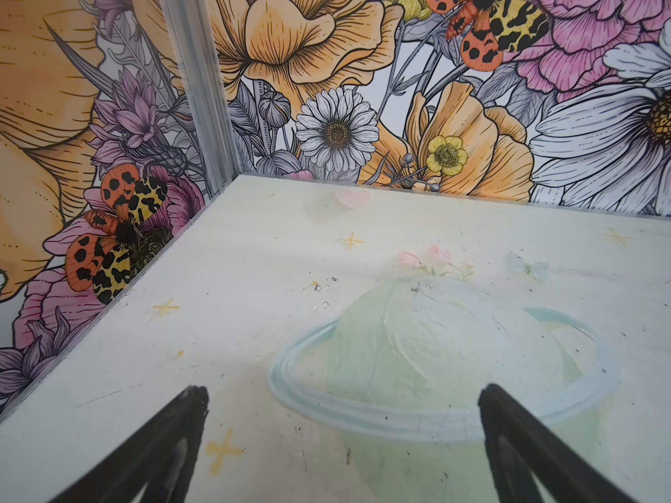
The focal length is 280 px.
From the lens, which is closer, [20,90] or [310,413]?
[310,413]

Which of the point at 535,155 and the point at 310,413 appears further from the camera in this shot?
the point at 535,155

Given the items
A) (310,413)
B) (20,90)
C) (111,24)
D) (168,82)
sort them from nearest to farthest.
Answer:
(310,413) → (20,90) → (111,24) → (168,82)

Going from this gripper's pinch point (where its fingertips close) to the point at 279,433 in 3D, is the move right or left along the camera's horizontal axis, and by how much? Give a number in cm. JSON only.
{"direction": "left", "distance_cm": 3.9}

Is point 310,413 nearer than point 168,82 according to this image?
Yes

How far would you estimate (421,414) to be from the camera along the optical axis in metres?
0.197

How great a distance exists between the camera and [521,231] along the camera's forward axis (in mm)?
349

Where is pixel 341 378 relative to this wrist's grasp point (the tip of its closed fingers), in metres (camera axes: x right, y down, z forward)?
(0.002, 0.042, 0.122)

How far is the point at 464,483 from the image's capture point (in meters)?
0.169

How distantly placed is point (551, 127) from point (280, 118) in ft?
1.259

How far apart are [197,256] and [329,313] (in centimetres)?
16.5

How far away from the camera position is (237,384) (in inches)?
8.50

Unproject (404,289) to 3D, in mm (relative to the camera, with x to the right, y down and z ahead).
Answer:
(69, 35, 281)

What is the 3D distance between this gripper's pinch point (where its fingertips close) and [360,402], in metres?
0.121

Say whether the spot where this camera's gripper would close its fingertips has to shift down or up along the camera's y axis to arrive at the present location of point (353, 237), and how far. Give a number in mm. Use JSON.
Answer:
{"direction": "up", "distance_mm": 64}

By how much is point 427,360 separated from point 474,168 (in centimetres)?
31.0

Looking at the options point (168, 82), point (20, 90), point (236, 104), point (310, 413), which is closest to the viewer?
point (310, 413)

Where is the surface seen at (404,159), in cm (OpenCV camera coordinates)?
(10.7, -13.5, 43.6)

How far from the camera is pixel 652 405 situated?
200mm

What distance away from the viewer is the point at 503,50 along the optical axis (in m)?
0.330

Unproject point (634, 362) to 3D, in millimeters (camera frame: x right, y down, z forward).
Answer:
(241, 84, 223)

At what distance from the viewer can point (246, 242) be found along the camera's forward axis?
0.337m

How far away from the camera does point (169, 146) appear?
384 mm

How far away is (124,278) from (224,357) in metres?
0.204

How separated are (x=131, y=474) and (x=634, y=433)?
0.283 meters

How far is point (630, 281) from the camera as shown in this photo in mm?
286

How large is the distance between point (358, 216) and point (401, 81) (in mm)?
182
